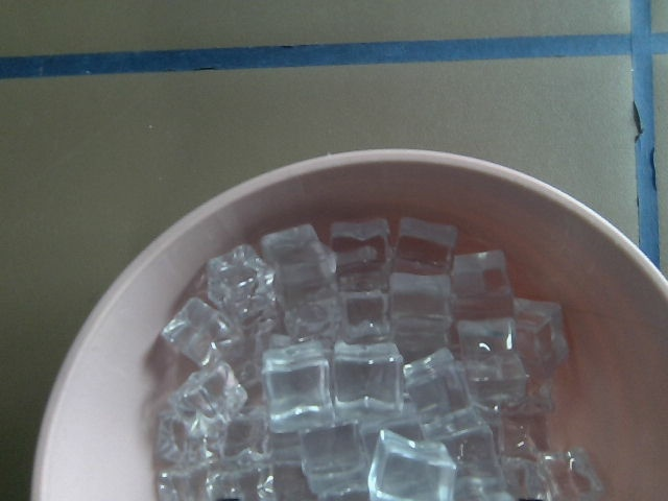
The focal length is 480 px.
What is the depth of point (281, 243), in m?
0.177
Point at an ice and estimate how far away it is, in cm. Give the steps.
Location: (409, 470)
Endpoints: (372, 465), (455, 465)
Apparent span = 455 − 372 = 83 px
Physical span ≈ 3.0 cm
Distance = focal length × physical span ÷ apparent span = 480 × 3.0 ÷ 83 = 17.3 cm
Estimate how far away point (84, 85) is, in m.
0.228
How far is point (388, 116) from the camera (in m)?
0.231
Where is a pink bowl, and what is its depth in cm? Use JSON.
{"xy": [569, 258], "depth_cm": 15.8}
